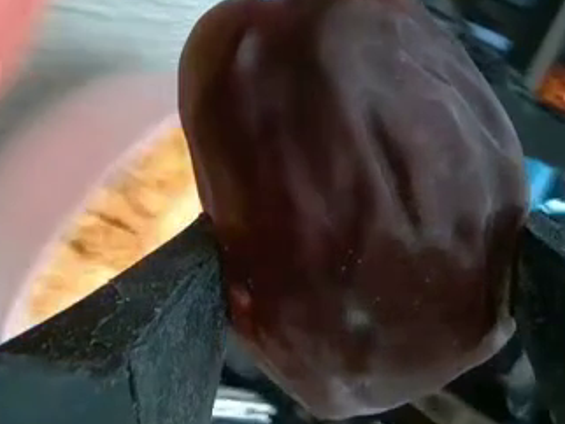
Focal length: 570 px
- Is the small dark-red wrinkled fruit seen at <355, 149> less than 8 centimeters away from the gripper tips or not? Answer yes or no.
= yes
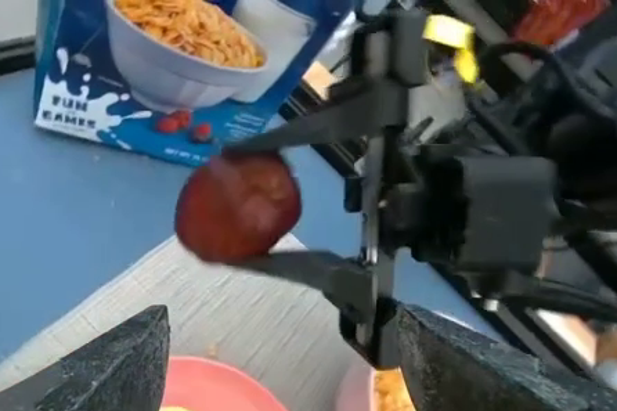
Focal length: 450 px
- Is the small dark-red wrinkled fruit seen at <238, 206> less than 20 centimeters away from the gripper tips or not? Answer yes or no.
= yes
